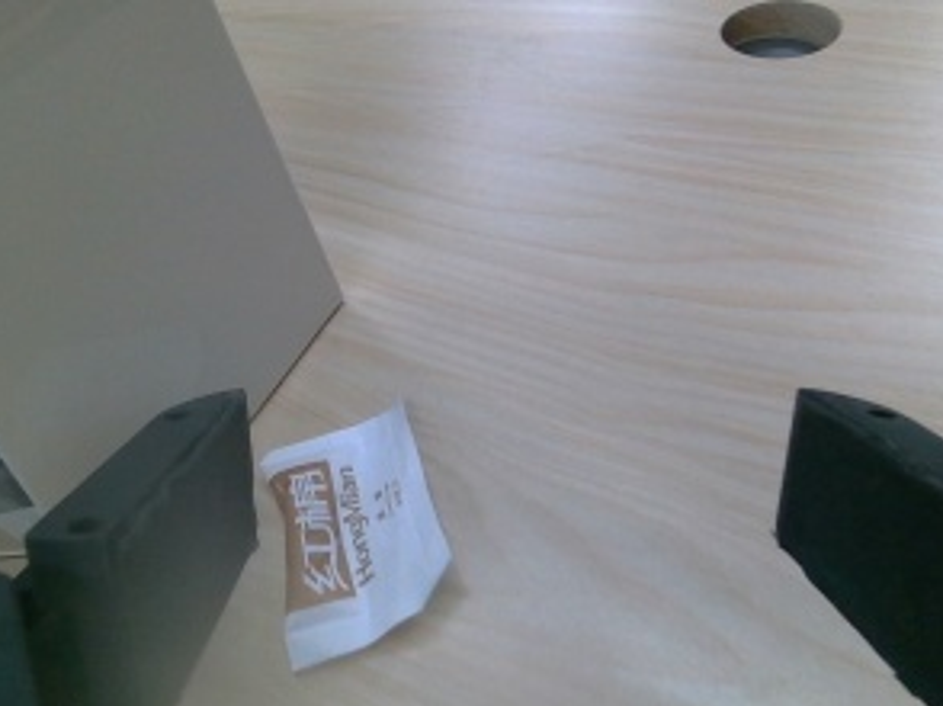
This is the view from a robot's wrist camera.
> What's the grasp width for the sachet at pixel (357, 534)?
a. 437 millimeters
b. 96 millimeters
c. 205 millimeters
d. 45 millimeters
d
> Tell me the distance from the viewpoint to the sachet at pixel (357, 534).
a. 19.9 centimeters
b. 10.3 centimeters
a
